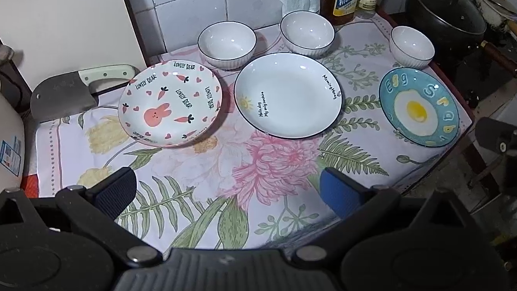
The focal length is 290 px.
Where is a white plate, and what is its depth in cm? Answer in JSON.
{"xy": [287, 95], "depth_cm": 55.6}
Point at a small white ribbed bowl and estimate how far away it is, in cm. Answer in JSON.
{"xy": [227, 44], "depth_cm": 62.7}
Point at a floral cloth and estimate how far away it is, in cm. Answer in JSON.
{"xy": [242, 187], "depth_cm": 45.6}
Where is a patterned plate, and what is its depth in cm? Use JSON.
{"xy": [418, 105], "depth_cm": 51.6}
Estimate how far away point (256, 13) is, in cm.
66.0
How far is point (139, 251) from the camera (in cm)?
6.1
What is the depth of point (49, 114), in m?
0.541
